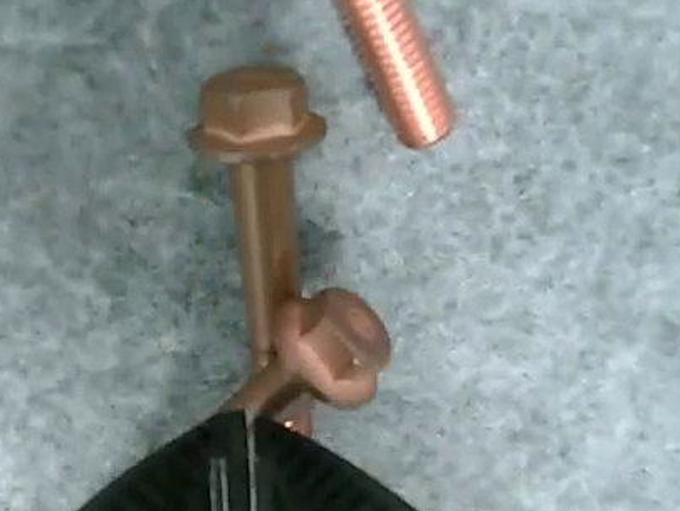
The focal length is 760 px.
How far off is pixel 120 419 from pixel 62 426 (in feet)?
0.036

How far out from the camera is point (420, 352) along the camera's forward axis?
143 millimetres

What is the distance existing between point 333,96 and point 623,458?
9.6 cm

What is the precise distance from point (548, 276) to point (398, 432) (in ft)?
0.138

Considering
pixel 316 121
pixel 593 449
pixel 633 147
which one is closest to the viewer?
pixel 316 121

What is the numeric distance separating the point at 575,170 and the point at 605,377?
0.142 ft

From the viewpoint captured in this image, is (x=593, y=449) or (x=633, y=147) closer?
(x=633, y=147)

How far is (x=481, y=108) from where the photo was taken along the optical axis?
12.6 cm

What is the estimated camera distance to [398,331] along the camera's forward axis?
141mm

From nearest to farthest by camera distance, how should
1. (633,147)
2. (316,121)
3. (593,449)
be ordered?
(316,121) < (633,147) < (593,449)

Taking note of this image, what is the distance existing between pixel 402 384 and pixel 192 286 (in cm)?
4.5

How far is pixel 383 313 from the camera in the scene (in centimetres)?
13.9

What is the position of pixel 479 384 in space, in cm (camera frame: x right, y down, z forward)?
(2.7, 2.5, 14.7)

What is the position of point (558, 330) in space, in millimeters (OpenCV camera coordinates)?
(41, 14, 144)

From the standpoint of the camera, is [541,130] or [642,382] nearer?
[541,130]

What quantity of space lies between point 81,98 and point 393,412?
0.081 meters

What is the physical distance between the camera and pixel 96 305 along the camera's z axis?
0.133 m

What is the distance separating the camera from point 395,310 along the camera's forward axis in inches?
5.48

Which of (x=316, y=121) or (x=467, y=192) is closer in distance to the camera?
(x=316, y=121)

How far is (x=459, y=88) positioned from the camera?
0.124m

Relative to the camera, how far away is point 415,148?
0.121 m

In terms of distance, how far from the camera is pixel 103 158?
0.403 ft

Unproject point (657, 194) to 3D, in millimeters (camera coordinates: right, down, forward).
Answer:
(54, -10, 135)
